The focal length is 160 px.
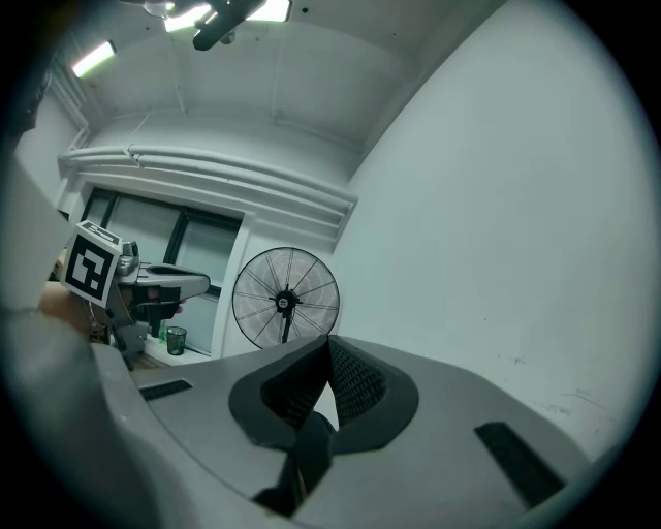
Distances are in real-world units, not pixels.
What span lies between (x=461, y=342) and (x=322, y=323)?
878 mm

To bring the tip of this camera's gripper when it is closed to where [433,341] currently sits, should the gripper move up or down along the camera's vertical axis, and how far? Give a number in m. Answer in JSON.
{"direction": "down", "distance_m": 0.185}

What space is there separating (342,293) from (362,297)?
0.323 metres

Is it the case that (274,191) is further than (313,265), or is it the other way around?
(274,191)

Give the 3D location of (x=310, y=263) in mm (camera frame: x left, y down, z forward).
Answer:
(145, 4, 1109)

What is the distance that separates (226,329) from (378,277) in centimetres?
148.4

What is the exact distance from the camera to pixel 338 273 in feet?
4.644

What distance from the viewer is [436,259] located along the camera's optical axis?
470mm

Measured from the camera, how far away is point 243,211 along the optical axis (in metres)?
1.465

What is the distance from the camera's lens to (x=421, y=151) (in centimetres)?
61.1

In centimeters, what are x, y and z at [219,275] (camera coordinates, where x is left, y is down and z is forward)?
(130.1, 14.0, 160.1)

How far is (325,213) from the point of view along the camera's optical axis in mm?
1690

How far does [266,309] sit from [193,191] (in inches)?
59.96

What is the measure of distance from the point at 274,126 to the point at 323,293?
2.157 m

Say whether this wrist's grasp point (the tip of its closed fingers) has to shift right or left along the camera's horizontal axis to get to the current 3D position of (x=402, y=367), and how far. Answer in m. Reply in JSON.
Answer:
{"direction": "right", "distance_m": 0.043}

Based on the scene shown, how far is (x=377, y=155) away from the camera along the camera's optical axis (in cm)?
113.9

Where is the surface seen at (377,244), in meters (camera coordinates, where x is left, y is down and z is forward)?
(-0.271, -0.110, 0.876)

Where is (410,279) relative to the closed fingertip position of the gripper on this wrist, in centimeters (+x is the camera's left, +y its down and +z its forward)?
(-31.8, 1.0, 46.1)

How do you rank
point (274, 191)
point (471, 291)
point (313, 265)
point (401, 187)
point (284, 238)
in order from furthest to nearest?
point (284, 238)
point (274, 191)
point (313, 265)
point (401, 187)
point (471, 291)

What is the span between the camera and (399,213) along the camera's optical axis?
2.397 ft

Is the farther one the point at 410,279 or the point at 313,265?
the point at 313,265

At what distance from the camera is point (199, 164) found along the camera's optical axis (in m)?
1.044

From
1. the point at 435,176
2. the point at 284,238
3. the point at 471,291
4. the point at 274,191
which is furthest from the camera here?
the point at 284,238

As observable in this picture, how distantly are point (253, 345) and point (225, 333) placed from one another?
30.4 cm

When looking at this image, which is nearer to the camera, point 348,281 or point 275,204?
point 348,281

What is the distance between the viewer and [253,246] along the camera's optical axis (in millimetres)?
1498

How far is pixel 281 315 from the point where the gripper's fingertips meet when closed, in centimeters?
110.5
